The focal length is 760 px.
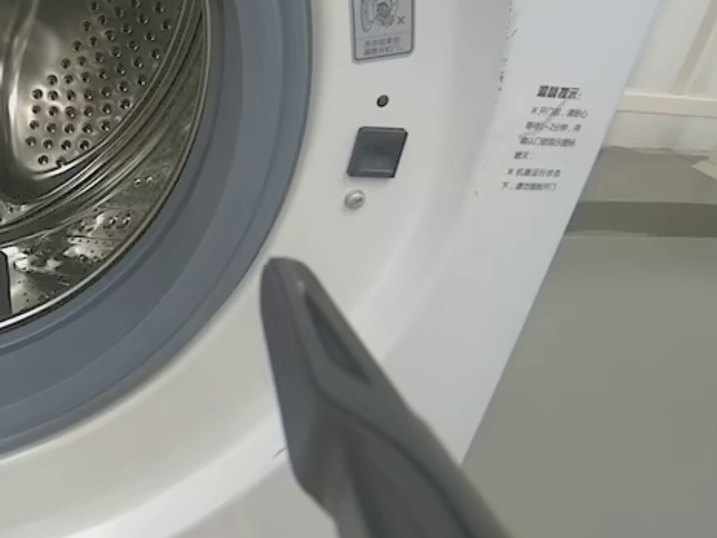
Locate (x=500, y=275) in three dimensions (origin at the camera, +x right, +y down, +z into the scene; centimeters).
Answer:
(5.5, 0.2, 34.2)

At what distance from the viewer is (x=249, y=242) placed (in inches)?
12.35

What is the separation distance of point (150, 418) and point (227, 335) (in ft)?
0.178

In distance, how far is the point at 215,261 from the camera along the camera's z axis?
315mm

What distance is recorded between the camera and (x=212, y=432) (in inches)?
13.97

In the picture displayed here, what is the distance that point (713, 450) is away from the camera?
1.207m

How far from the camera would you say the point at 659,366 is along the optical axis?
137.0cm

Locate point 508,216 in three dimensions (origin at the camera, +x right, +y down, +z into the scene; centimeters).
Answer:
(5.6, -2.1, 32.7)

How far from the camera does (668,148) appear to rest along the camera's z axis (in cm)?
170.0

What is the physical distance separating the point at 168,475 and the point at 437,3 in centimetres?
23.6

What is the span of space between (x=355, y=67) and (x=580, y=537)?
782mm

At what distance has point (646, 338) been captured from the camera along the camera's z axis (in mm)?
1443

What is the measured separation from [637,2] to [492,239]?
0.099 m

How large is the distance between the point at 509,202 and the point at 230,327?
122 mm

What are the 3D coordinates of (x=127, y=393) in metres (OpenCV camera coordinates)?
(-0.101, 0.058, 0.331)

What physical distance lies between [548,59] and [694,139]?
1560 millimetres

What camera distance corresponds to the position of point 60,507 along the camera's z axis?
34.4cm

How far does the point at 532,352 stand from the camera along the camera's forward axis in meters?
1.233
